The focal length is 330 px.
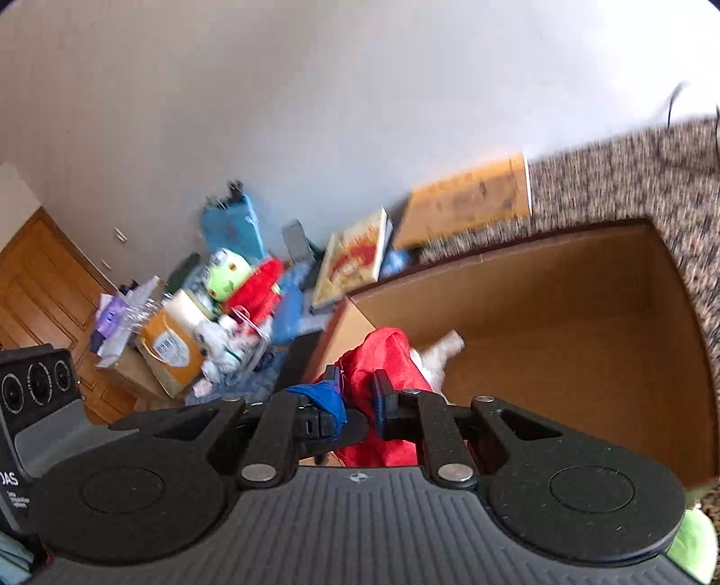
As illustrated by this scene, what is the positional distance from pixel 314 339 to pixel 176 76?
75.6 centimetres

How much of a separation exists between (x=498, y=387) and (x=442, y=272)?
0.126 m

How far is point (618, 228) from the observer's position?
0.208 meters

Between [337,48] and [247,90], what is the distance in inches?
9.66

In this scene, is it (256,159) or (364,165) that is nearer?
(364,165)

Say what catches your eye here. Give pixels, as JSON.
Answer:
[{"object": "green plush", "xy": [693, 545]}]

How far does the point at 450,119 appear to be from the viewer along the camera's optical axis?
0.551 metres

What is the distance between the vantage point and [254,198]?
867 millimetres

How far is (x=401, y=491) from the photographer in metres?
0.052

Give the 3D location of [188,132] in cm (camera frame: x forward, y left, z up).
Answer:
(76.4, 47.3, 44.3)

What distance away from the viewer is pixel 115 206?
3.860ft

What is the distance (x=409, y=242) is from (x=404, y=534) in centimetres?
56.1

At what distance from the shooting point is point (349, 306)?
37.5cm

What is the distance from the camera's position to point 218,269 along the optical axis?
779mm

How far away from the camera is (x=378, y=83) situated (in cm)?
54.5

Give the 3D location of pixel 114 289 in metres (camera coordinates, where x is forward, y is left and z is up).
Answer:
(1.908, 1.727, 0.024)

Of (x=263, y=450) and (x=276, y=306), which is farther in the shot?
(x=276, y=306)
